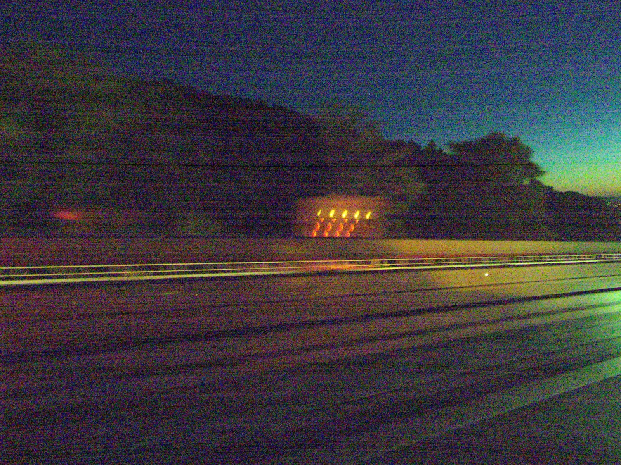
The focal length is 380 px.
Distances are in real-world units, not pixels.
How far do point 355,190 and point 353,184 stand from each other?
186 cm

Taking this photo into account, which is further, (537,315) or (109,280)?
(537,315)

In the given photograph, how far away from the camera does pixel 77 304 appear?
7.76 feet

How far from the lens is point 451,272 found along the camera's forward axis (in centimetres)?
390

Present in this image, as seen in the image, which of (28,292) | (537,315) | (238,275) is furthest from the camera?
(537,315)

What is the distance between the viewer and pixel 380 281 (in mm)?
3557

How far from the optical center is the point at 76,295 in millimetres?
2359

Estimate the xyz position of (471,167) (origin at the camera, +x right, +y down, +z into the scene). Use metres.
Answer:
(24.36, -9.42, 57.10)

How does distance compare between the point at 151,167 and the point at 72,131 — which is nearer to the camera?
the point at 72,131

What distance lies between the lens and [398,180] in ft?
140

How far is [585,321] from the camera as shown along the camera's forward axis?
5879mm

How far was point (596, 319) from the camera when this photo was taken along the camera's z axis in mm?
6306

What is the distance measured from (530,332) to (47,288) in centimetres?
534

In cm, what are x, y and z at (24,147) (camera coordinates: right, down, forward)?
(-1895, -539, 2605)

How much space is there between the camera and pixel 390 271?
3.65 metres

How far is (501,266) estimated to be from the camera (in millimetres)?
4439

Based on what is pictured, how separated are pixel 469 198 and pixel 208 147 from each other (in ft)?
122

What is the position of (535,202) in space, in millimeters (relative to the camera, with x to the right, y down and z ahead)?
(34427, -4450, 57490)

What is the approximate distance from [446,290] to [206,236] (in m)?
2.45

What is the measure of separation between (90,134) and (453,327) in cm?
3118

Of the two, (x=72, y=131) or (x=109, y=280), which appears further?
(x=72, y=131)

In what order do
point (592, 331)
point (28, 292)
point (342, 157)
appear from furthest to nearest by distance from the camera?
point (342, 157), point (592, 331), point (28, 292)

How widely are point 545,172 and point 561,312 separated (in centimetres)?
6209
